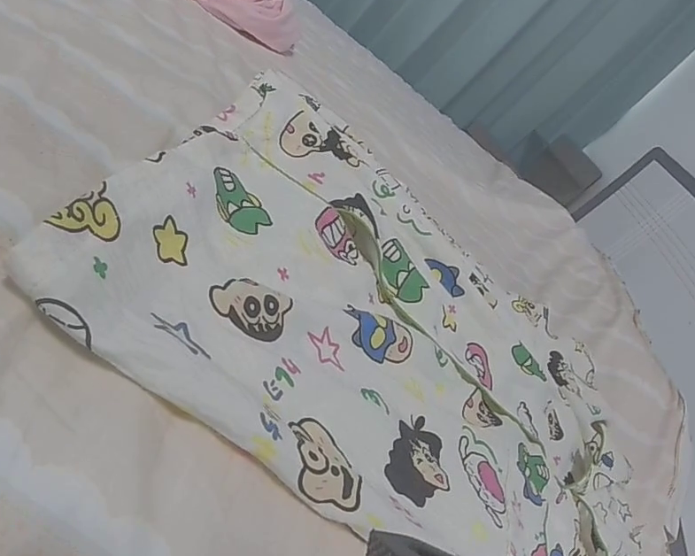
Of point (370,411) and point (177,124), which is a longer way from the camera?
A: point (370,411) B: point (177,124)
Answer:
B
Of point (255,520) and point (117,4), which is a longer way from the camera?
A: point (255,520) B: point (117,4)
Answer:
B
Of point (397,151) and point (189,333), which is a longer way from the camera?
A: point (189,333) B: point (397,151)
Answer:
B
Compute the norm of the vector from point (177,124) to point (255,520).
A: 23.7 centimetres B: 14.7 centimetres
Answer:
A
What depth would a depth sensor at the camera report for point (155,170)?
A: 20.0 centimetres B: 7.2 centimetres C: 12.0 centimetres D: 33.2 centimetres
Answer:
A
Estimate how far point (117,4) lies from point (397,151) in the physical scene.
A: 40.4 centimetres B: 188.9 centimetres C: 87.4 centimetres D: 408.5 centimetres
Answer:
A
